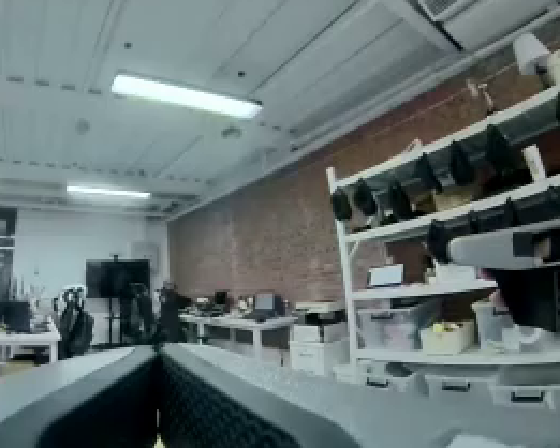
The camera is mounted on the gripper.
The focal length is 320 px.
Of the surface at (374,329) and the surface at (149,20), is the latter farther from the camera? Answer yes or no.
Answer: no
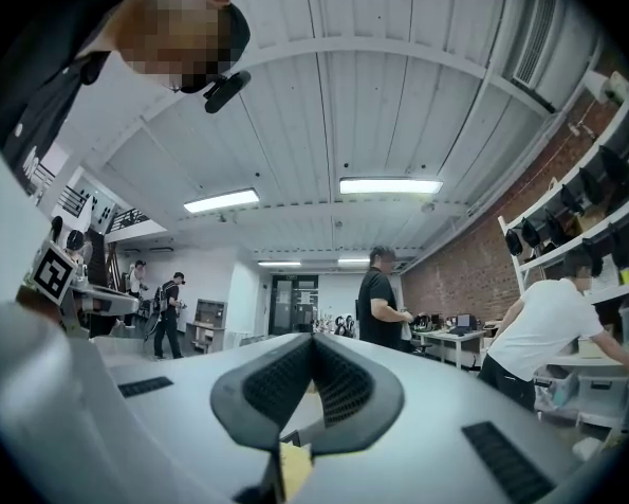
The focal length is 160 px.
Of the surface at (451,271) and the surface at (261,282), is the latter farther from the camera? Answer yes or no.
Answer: yes
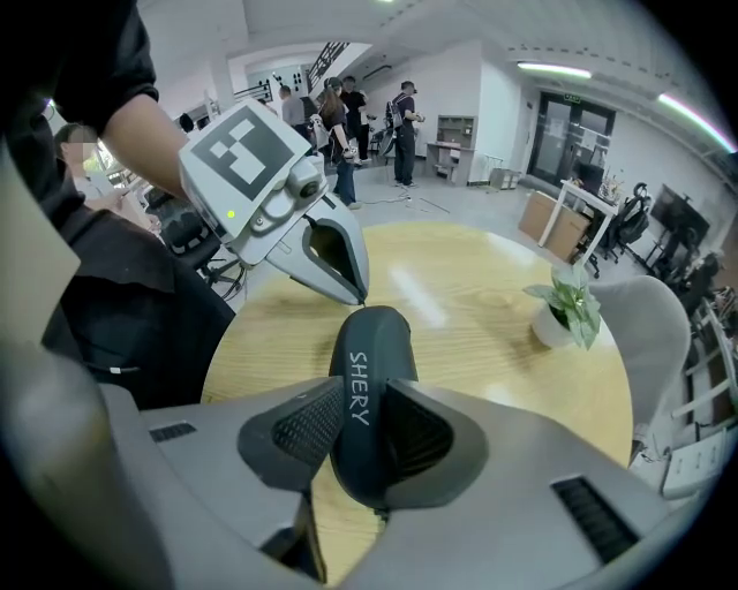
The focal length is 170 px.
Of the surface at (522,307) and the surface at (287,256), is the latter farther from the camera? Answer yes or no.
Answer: no
